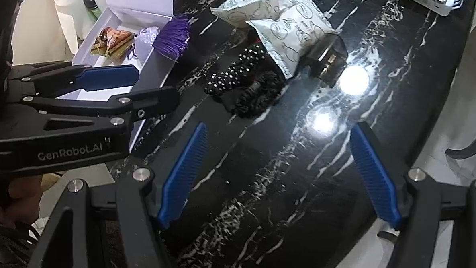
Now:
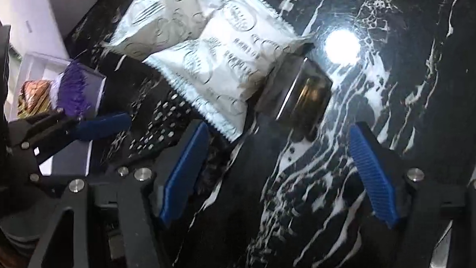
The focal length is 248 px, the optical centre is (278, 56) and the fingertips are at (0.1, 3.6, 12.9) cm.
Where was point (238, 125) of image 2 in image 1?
[292, 69]
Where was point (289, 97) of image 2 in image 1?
[322, 60]
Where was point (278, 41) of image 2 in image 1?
[323, 28]
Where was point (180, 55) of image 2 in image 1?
[268, 23]
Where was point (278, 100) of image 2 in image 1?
[315, 62]
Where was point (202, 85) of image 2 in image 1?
[279, 41]
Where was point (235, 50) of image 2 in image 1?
[300, 26]
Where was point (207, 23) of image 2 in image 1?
[282, 12]
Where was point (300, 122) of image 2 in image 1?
[326, 77]
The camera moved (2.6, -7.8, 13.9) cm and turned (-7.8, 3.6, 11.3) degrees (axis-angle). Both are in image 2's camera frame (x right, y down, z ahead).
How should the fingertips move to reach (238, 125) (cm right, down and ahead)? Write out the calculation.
Match in image 1: (292, 69)
Lens distortion: small
With the camera's turn undone = (292, 69) rotated by (7.8, -3.6, -11.3) degrees = (275, 34)
Parallax in y = 34 - 125 = -91 px
Pixels from centre = 34 - 56 = -22 px
Depth = (focal length * move down - pixels from centre * move ahead) / parallax = (248 * (-7.8) - (-22) * 13.9) / (-91) = (-1934.4 - (-305.8)) / (-91) = -1628.6 / (-91) = 17.9 cm
Right of the camera ~ -3.0 cm
Down from the camera ~ 5.1 cm
From the fingertips = (right, down, depth) - fingertips = (-3.0, 5.1, 17.9) - (0.1, 3.6, 12.9) = (-3.1, 1.5, 5.0) cm
If I closed now, would that point be between the fingertips? no
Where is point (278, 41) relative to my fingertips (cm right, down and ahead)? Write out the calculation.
Match in image 1: (323, 28)
Lens distortion: small
With the camera's turn undone = (323, 28) rotated by (7.8, -3.6, -11.3) degrees = (298, -13)
Parallax in y = -13 - 41 = -54 px
Pixels from centre = -13 - 56 = -69 px
Depth = (focal length * move down - pixels from centre * move ahead) / parallax = (248 * (-7.8) - (-69) * 13.9) / (-54) = (-1934.4 - (-959.1)) / (-54) = -975.3 / (-54) = 18.1 cm
Right of the camera = (x - centre x) * depth / focal length = (278 - 278) * 18.1 / 248 = 0.0 cm
Down from the camera = (y - centre y) * depth / focal length = (41 - 56) * 18.1 / 248 = -1.1 cm
From the fingertips = (right, down, depth) - fingertips = (0.0, -1.1, 18.1) - (0.1, 3.6, 12.9) = (-0.1, -4.7, 5.2) cm
If I closed now, would that point be between the fingertips? no
